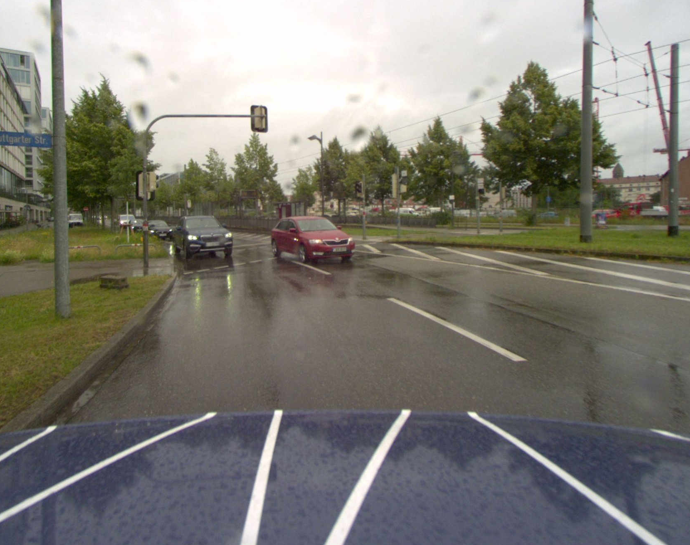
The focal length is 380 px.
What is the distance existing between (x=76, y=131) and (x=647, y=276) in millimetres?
28776

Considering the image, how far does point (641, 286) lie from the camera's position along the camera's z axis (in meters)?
8.40

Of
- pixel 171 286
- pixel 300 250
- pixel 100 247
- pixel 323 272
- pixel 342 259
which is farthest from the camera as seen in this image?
pixel 100 247

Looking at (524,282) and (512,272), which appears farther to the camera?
(512,272)

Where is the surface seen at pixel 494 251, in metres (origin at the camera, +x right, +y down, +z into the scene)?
(4.86, -0.81, 13.93)

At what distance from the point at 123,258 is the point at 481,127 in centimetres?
3565

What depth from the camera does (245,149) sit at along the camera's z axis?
3004 centimetres

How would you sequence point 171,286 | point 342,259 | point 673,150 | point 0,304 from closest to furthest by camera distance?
point 0,304, point 171,286, point 342,259, point 673,150

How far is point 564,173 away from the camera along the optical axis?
37.1 meters

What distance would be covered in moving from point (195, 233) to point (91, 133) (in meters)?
15.5

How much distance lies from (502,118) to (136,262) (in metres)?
34.9

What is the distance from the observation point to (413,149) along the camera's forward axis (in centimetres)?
4471

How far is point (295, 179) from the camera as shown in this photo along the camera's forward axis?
152 feet

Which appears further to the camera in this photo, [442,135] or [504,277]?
[442,135]

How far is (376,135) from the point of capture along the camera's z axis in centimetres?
5153

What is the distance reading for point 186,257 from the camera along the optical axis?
14.0 meters

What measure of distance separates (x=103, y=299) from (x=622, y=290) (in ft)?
32.3

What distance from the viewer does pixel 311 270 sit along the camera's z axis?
1095cm

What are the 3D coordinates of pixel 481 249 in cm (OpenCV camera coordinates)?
(467, -91, 1456)

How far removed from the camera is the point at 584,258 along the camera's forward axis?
12.0 meters

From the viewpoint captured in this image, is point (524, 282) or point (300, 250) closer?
point (524, 282)

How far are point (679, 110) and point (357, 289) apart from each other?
1971cm

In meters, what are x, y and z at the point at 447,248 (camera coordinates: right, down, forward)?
(3.76, -1.03, 15.60)
